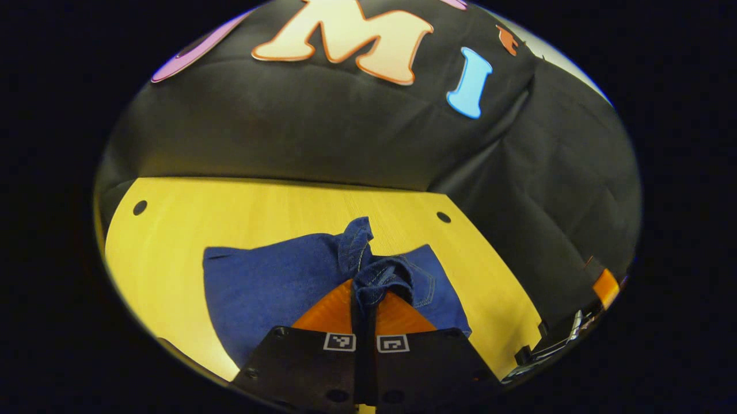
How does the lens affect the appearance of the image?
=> Wide-angle fisheye distortion with black surroundings
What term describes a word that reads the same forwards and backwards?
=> A palindrome
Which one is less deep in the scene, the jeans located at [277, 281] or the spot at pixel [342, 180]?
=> Going with the jeans located at [277, 281].
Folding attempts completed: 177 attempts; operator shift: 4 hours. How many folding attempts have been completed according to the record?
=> The record states that 177 attempts have been completed.
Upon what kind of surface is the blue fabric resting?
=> The blue fabric is resting on a yellowish, wood-toned tabletop.
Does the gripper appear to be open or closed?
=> The gripper appears to be closed or very nearly closed.
